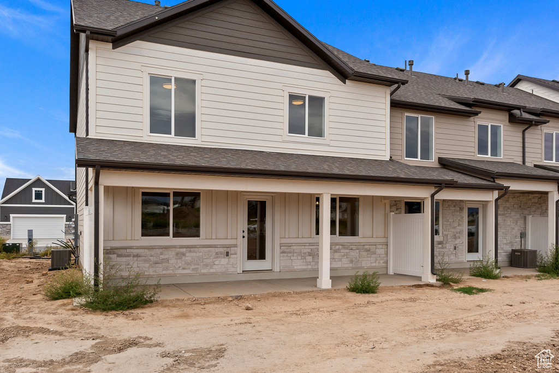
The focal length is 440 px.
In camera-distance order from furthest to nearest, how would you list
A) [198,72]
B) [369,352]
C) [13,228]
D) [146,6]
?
1. [13,228]
2. [146,6]
3. [198,72]
4. [369,352]

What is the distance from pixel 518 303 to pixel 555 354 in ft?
13.1

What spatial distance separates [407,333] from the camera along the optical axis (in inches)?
283

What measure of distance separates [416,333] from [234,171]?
4994 mm

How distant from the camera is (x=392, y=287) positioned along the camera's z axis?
1162 cm

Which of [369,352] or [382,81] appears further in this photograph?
[382,81]

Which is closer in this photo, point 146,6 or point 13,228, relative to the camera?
point 146,6

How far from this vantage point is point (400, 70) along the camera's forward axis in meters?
18.7

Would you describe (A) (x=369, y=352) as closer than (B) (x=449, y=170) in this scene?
Yes

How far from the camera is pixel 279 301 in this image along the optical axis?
9.59 m

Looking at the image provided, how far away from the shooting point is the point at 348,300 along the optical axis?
32.5 ft

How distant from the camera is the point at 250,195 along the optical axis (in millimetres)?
12516

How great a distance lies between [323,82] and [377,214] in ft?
14.7

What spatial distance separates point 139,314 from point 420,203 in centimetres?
975

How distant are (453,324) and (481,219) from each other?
949 cm

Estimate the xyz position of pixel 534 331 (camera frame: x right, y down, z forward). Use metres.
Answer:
(4.28, 2.43, 7.41)

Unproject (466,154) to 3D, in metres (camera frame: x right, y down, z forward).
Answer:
(6.79, -1.15, 16.03)

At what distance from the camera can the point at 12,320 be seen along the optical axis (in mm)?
7699

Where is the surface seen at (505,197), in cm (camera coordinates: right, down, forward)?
(858, 44, 1678)

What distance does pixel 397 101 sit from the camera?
1424cm

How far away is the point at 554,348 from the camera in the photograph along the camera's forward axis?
641 centimetres

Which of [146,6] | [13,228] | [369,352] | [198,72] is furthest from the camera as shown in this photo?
[13,228]

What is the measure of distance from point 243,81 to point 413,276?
7.74 metres
